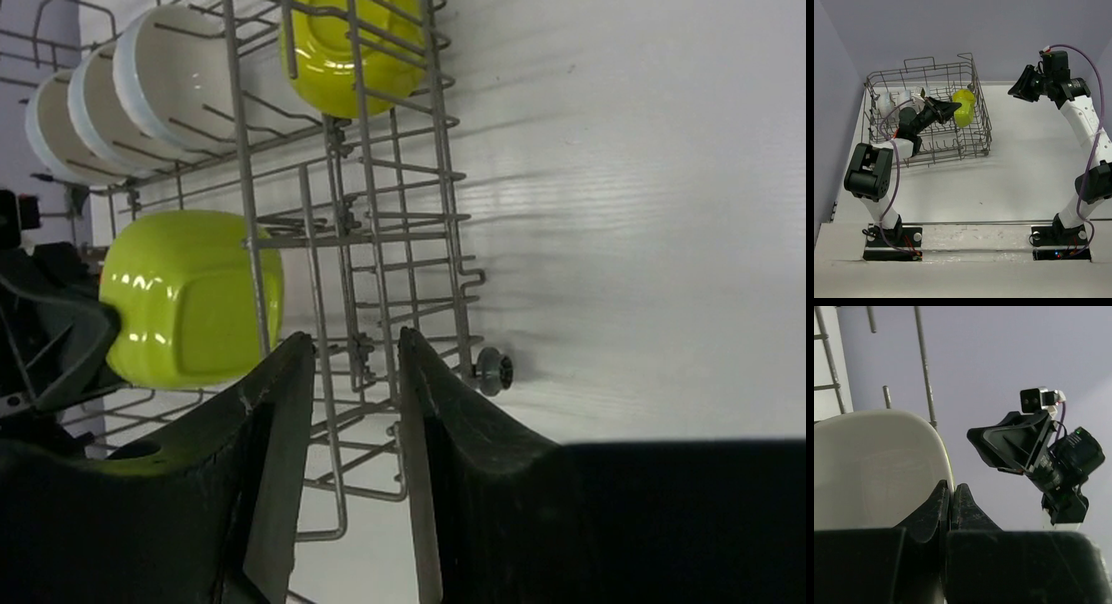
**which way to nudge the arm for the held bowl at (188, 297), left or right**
left

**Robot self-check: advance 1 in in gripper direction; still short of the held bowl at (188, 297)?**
yes

